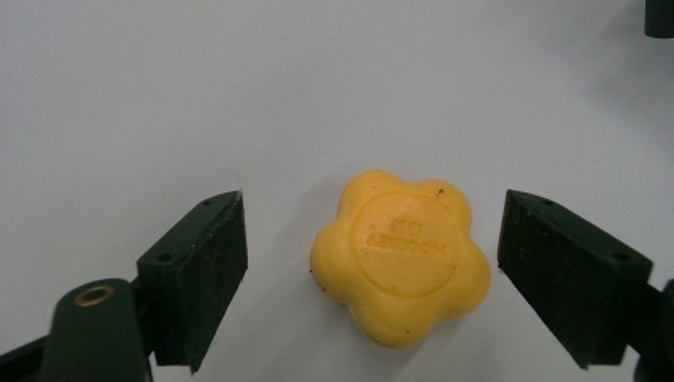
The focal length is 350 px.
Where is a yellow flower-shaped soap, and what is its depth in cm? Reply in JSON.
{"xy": [399, 261], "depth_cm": 11.5}
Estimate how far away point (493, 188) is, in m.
0.168
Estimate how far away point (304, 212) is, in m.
0.160
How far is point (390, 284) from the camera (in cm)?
11.2
